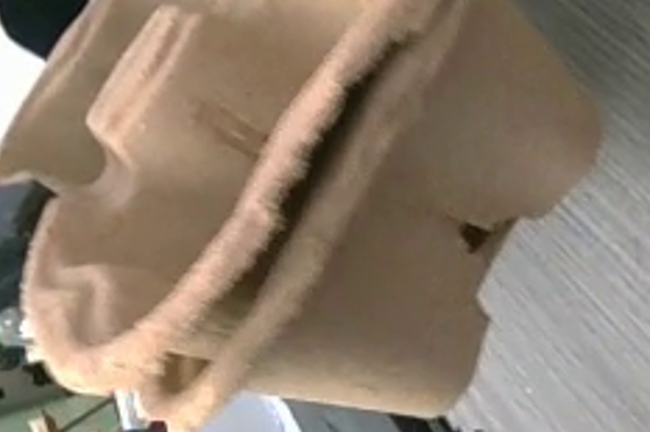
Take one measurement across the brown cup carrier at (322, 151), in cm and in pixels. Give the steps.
Real size ≈ 10.5 cm
Endpoints: (35, 241), (567, 75)
Apparent size = sqrt((567 - 35)^2 + (241 - 75)^2) = 557 px
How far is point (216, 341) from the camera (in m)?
0.15
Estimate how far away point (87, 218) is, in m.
0.22
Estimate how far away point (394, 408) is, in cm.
18.5
